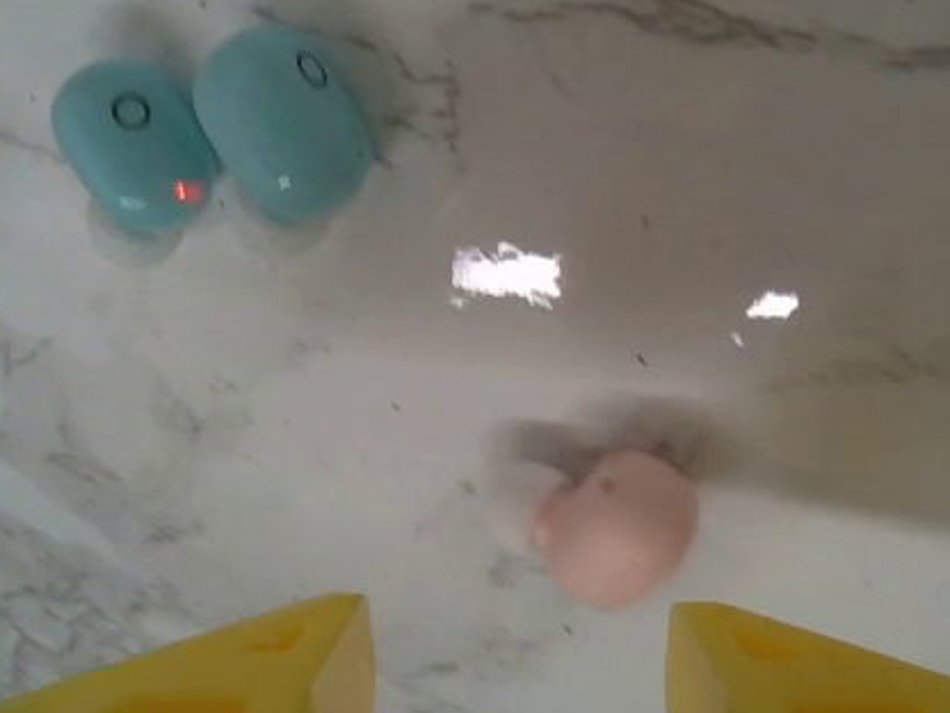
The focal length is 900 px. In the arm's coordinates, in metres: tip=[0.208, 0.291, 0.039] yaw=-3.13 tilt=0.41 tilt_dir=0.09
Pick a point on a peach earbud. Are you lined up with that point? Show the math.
Peach earbud: at (617, 531)
Spot straight below the gripper: (579, 532)
Gap right in the picture ≈ 0.005 m
Gap up in the picture ≈ 0.002 m
Picture right, in the arm's axes = (cos(yaw), sin(yaw)) = (cos(-3.13), sin(-3.13)) = (-1.000, -0.012)
Picture up, in the arm's axes = (-sin(yaw), cos(yaw)) = (0.012, -1.000)
Move = gap right × picture right + gap up × picture up = 0.005 × (-1.000, -0.012) + 0.002 × (0.012, -1.000) = (-0.005, -0.002) m
New position = tip + move = (0.208, 0.291) + (-0.005, -0.002) = (0.203, 0.289) m
Length of the move = √((-0.005)² + (-0.002)²) = 0.005 m
Lined up (within 0.02 m)? 0.005 < 0.02, so yes
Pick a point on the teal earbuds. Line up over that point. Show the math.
Teal earbuds: at (222, 147)
Spot straight below the gripper: (579, 532)
Gap right in the picture ≈ -0.039 m
Gap up in the picture ≈ 0.044 m
Picture right, in the arm's axes = (cos(yaw), sin(yaw)) = (cos(-3.13), sin(-3.13)) = (-1.000, -0.012)
Picture up, in the arm's axes = (-sin(yaw), cos(yaw)) = (0.012, -1.000)
Move = gap right × picture right + gap up × picture up = -0.039 × (-1.000, -0.012) + 0.044 × (0.012, -1.000) = (0.040, -0.044) m
New position = tip + move = (0.208, 0.291) + (0.040, -0.044) = (0.248, 0.247) m
Length of the move = √(0.040² + (-0.044)²) = 0.059 m
Lined up to begin with (within 0.02 m)? 0.059 ≥ 0.02, so no
